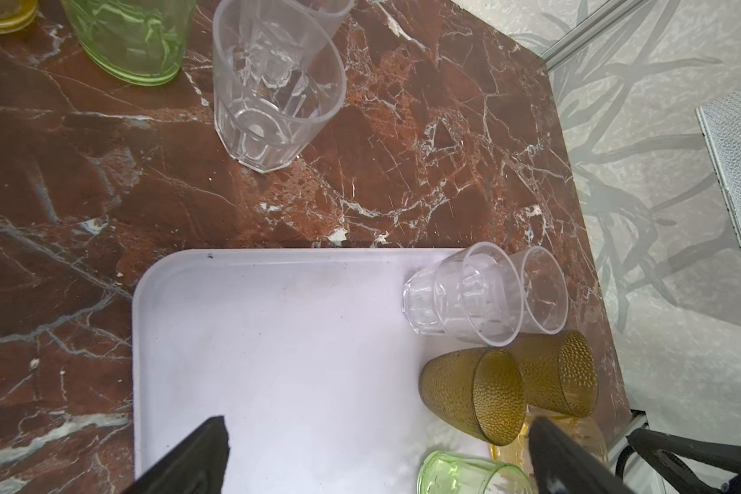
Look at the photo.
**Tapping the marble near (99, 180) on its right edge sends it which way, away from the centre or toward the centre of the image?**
away from the centre

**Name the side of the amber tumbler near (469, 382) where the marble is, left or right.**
left

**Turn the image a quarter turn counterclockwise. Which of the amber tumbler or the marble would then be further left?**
the marble

